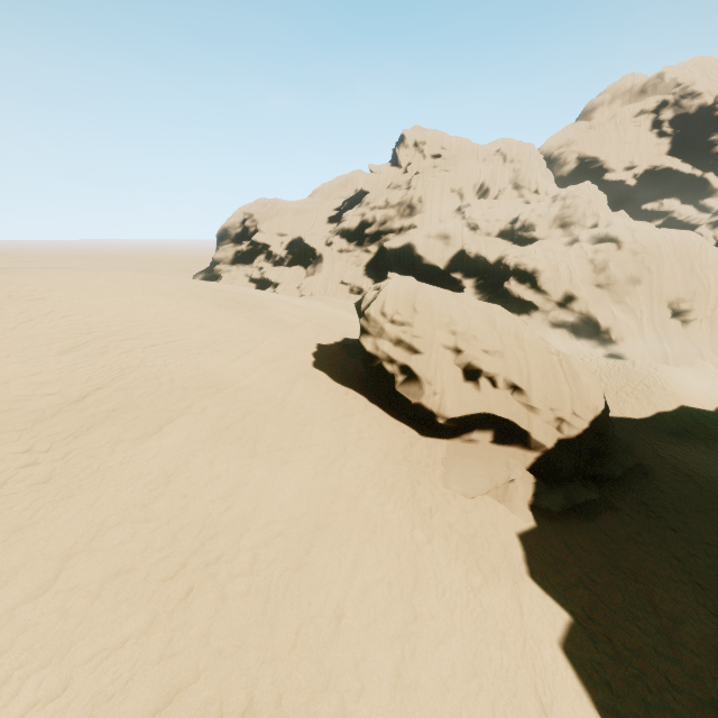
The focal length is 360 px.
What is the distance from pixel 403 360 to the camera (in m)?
12.4

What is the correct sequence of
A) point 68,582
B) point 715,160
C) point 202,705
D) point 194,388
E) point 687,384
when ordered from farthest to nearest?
point 715,160 > point 687,384 > point 194,388 > point 68,582 > point 202,705

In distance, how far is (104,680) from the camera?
14.0 ft

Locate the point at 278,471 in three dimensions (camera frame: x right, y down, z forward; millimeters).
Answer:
(-1807, 2539, 8086)

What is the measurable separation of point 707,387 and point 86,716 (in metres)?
30.1

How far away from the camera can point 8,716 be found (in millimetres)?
3854

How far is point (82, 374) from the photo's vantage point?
970 cm

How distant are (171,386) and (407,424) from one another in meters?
7.35

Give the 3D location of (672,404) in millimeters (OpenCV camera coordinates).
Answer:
(16459, 2385, 18844)

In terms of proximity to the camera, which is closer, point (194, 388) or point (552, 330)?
point (194, 388)

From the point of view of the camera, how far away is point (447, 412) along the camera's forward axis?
11.2 metres

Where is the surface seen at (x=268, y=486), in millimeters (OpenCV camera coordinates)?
(-1911, 2695, 7598)

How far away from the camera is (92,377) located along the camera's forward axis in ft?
31.6

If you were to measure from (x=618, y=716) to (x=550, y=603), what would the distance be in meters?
1.70

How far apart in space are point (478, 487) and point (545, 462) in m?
3.07

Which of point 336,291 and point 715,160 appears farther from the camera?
point 715,160

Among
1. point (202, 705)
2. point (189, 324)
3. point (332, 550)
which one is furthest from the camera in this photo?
point (189, 324)

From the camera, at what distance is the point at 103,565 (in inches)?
213

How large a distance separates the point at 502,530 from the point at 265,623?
577cm

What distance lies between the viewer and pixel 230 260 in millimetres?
66625

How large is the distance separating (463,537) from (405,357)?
604cm

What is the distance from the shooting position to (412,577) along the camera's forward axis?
21.9ft

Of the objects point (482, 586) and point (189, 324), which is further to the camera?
point (189, 324)
